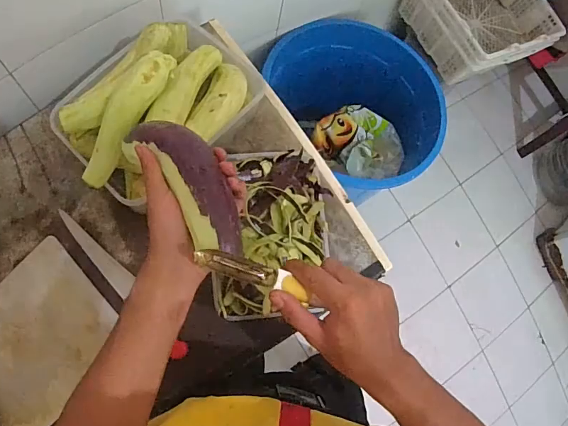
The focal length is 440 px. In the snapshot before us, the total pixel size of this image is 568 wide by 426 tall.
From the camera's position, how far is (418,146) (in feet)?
3.880

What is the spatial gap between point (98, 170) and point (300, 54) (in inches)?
30.19

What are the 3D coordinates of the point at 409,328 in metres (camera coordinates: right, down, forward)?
(0.442, 0.396, 1.442)

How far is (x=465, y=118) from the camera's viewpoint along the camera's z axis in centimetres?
166.6

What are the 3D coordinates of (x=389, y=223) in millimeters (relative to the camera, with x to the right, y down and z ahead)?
(371, 33, 1499)

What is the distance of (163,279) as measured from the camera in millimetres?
380

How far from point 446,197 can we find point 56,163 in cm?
135.8

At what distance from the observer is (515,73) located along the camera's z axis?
1.695 meters

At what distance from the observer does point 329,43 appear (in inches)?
44.72

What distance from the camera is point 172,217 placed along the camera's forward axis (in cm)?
38.9

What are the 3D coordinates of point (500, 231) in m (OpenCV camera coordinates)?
(0.839, 0.057, 1.537)

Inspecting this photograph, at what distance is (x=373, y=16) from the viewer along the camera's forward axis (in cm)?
123.3

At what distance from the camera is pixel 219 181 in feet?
1.300

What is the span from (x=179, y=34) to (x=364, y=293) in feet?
1.630

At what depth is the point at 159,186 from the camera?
15.50 inches

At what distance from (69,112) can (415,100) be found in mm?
937
